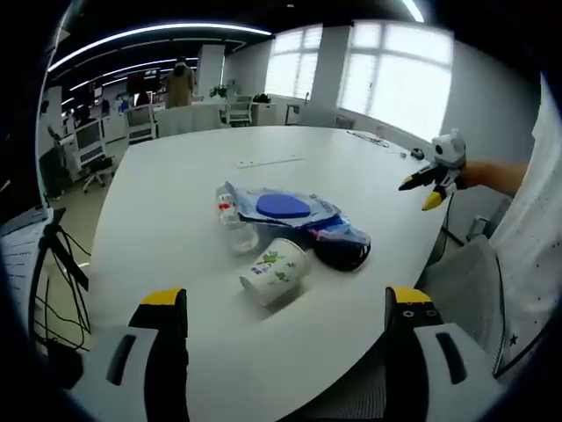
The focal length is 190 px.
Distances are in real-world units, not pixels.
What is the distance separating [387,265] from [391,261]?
17mm

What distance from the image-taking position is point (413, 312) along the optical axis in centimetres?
6.9

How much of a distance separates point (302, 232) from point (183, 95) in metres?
2.672

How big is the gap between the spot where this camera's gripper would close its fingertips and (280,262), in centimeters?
11.0

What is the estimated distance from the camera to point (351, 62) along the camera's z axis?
214.8 cm

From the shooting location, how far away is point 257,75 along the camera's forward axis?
4.044 meters

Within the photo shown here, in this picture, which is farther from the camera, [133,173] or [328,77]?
[328,77]

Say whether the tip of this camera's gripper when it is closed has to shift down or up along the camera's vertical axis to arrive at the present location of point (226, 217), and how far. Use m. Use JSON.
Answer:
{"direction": "up", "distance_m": 0.035}

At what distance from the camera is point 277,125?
3.486m

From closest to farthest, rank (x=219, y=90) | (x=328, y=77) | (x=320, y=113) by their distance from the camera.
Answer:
(x=320, y=113) < (x=328, y=77) < (x=219, y=90)

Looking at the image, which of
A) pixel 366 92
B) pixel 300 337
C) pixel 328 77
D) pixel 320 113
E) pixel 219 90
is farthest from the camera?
pixel 219 90

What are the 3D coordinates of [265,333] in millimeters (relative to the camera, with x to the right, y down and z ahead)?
(-27, 161, 200)

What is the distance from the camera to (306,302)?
0.247m

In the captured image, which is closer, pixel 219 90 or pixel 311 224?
pixel 311 224

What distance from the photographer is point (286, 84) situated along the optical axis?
3.438 metres

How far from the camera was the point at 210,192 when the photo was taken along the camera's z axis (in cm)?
44.3

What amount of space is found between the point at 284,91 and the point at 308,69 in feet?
2.791

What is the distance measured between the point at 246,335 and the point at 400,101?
281.2 cm

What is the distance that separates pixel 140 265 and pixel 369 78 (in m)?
3.125

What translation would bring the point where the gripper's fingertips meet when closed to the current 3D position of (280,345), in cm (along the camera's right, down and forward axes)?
(-0.4, 12.3, 6.4)

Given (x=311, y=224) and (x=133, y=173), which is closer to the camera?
(x=311, y=224)

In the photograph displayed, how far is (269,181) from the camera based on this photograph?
533 mm

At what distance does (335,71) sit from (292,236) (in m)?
3.225

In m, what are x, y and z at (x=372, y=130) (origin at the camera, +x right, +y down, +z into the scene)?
(1.269, -1.148, 2.325)

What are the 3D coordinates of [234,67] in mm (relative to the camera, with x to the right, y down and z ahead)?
(-1793, -4877, 4811)

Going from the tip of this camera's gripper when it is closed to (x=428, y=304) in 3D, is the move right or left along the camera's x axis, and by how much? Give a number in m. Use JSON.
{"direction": "right", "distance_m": 0.083}

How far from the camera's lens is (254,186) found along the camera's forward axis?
1.623 ft
